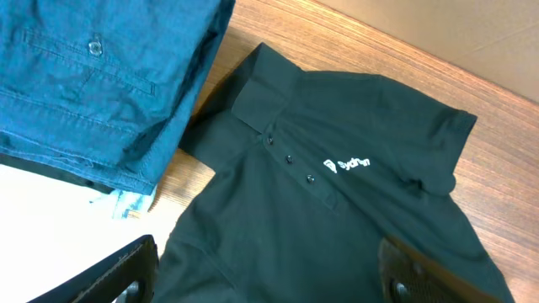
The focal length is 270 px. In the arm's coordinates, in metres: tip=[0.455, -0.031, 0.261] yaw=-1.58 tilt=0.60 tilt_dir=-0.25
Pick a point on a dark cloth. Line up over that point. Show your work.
Dark cloth: at (285, 224)
Going straight down, the gripper lands at: (236, 202)
Gap right in the picture ~ 0.066 m
Gap up in the picture ~ -0.030 m
Picture right, in the arm's axes = (cos(yaw), sin(yaw)) = (cos(-1.58), sin(-1.58)) = (-0.009, -1.000)
Picture up, in the arm's axes = (-sin(yaw), cos(yaw)) = (1.000, -0.009)
Move = gap right * picture right + gap up * picture up = 0.066 * (-0.009, -1.000) + (-0.030) * (1.000, -0.009) = (-0.031, -0.066) m
Goal = tip + move = (0.455, -0.031) + (-0.031, -0.066) = (0.424, -0.097) m
Distance to move = sqrt((-0.031)**2 + (-0.066)**2) = 0.073 m
Lined up before moving (within 0.02 m)? 0.073 >= 0.02, so no
